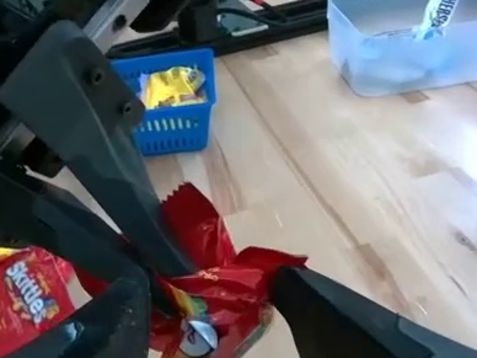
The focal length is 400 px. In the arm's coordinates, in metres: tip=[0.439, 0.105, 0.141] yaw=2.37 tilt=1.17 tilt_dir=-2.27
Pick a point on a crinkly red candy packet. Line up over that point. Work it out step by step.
Crinkly red candy packet: at (213, 303)
Spot straight below the gripper: (231, 287)
Offset right in the image ≈ -0.005 m
Offset up in the image ≈ -0.005 m
Image right, in the arm's axes = (cos(yaw), sin(yaw)) = (cos(2.37), sin(2.37)) = (-0.717, 0.697)
Image up, in the arm's axes = (-sin(yaw), cos(yaw)) = (-0.697, -0.717)
Move = offset right * image right + offset up * image up = -0.005 * (-0.717, 0.697) + (-0.005) * (-0.697, -0.717) = (0.007, 0.000) m
New position = tip + move = (0.439, 0.105) + (0.007, 0.000) = (0.446, 0.105) m
Distance to move = sqrt(0.007^2 + 0.000^2) = 0.007 m
Lined up to begin with (within 0.02 m)? 0.007 < 0.02, so yes
